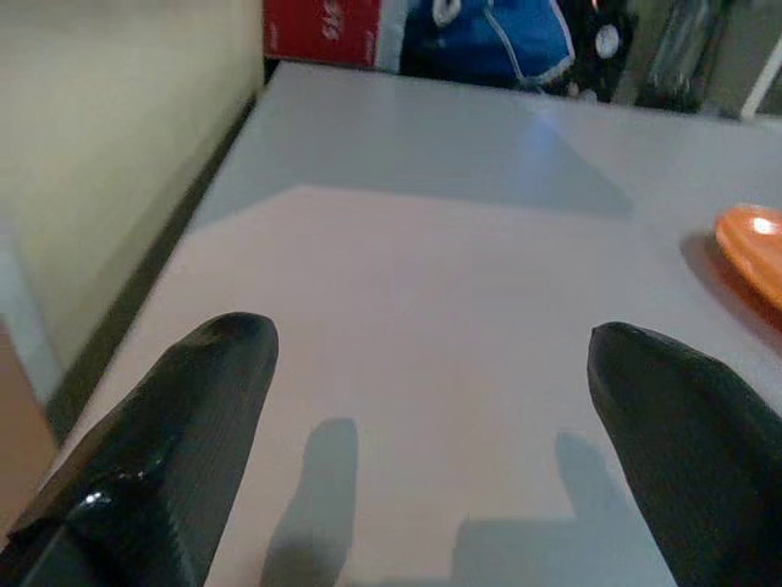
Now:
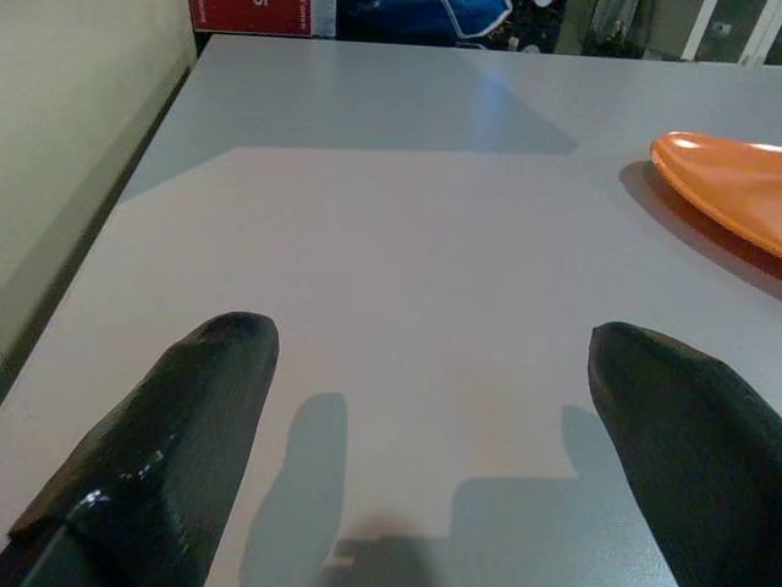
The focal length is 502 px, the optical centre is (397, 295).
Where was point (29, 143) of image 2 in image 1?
[110, 170]
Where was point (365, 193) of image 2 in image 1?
[422, 245]
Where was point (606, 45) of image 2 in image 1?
[665, 98]
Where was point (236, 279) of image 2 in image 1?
[292, 328]
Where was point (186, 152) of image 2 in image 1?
[250, 185]
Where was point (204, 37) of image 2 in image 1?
[273, 63]
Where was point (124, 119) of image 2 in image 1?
[192, 143]
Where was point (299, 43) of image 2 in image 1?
[363, 76]
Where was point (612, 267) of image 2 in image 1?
hidden
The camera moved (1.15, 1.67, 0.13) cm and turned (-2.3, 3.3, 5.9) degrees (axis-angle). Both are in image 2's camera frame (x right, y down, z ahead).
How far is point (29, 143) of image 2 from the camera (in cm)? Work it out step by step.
Match in image 1: (110, 170)
Lens distortion: small
Corrected for the turn = (110, 170) rotated by (2.3, -3.3, -5.9) degrees = (54, 177)
Shift in y = 177 − 143 = 34 px
Pixels from centre = 177 − 295 = -118 px
Depth = (focal length × move down − pixels from centre × move ahead) / shift = (502 × 1.67 − (-118) × 0.13) / 34 = (838.34 − (-15.34)) / 34 = 853.68 / 34 = 25.1 cm
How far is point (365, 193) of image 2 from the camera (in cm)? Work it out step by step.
Match in image 1: (422, 245)
Lens distortion: small
Corrected for the turn = (422, 245) rotated by (2.3, -3.3, -5.9) degrees = (387, 224)
Shift in y = 224 − 193 = 31 px
Pixels from centre = 224 − 295 = -71 px
Depth = (focal length × move down − pixels from centre × move ahead) / shift = (502 × 1.67 − (-71) × 0.13) / 31 = (838.34 − (-9.23)) / 31 = 847.57 / 31 = 27.3 cm
